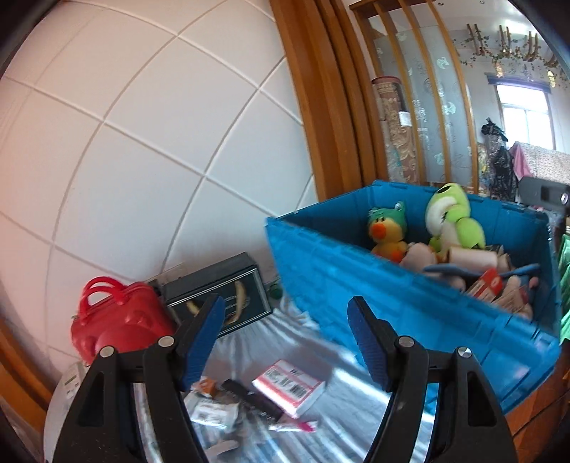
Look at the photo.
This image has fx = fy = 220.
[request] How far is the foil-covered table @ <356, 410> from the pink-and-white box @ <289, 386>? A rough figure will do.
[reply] Around 14cm
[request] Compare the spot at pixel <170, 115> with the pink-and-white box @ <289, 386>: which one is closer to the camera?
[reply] The pink-and-white box @ <289, 386>
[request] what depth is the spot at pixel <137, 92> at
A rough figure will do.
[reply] Around 47cm
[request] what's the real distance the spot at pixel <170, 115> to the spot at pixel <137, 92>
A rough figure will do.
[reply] Around 16cm
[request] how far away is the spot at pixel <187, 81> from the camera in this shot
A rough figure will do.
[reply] Around 56cm
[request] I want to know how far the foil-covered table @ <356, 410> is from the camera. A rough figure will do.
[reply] Around 31cm
